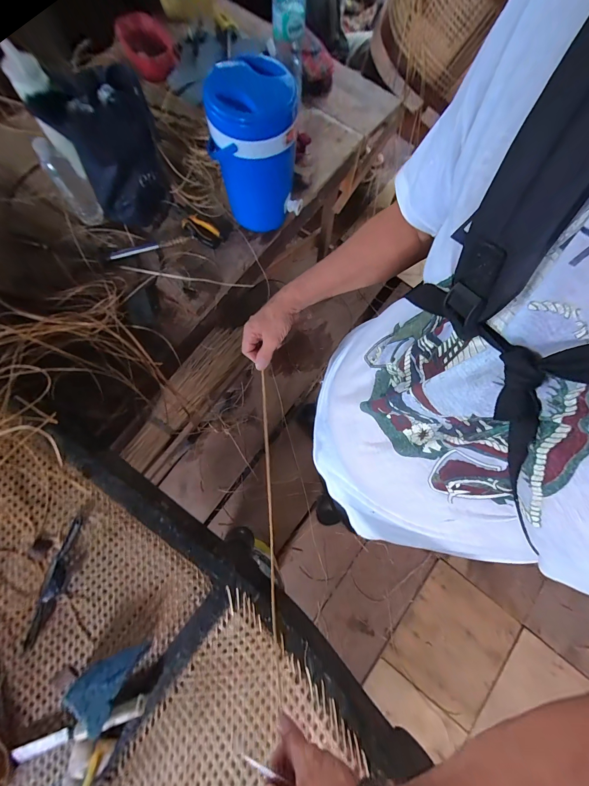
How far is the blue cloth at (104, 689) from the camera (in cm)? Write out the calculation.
Endpoints: (148, 640), (90, 739)
Actual size ≈ 17.2 cm
Size in the image = sqrt((148 - 90)^2 + (739 - 640)^2) = 115 px
Focal length ≈ 300 px
Distance = focal length * actual size / size in the image = 300 * 17.2 / 115 = 44.9 cm
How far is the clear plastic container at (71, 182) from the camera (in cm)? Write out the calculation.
Endpoints: (41, 137), (96, 226)
Actual size ≈ 23.8 cm
Size in the image = sqrt((96 - 41)^2 + (226 - 137)^2) = 105 px
Distance = focal length * actual size / size in the image = 300 * 23.8 / 105 = 68.0 cm
